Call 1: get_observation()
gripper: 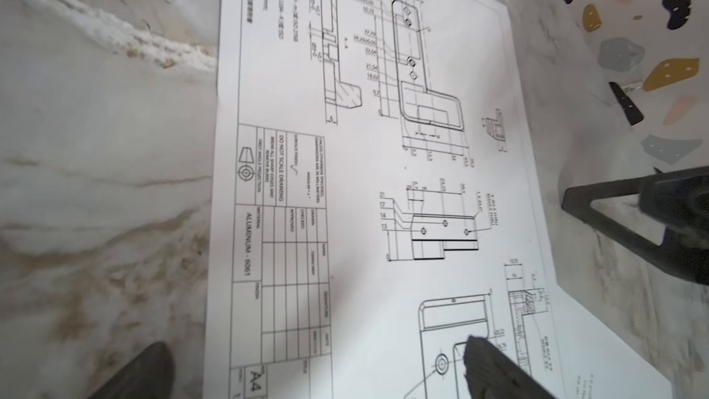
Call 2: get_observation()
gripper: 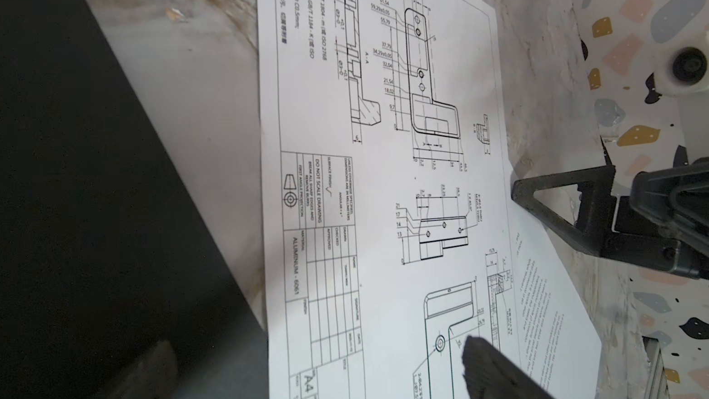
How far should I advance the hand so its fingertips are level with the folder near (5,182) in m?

about 0.010 m

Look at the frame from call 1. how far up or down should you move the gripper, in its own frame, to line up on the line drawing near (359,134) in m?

0.042 m up

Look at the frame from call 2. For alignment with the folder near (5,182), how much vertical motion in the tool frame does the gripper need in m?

0.054 m up

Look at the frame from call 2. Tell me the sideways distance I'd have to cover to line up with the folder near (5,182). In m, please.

0.078 m left

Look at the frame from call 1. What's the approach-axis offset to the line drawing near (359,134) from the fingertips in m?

about 0.080 m

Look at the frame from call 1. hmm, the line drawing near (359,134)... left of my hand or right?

right

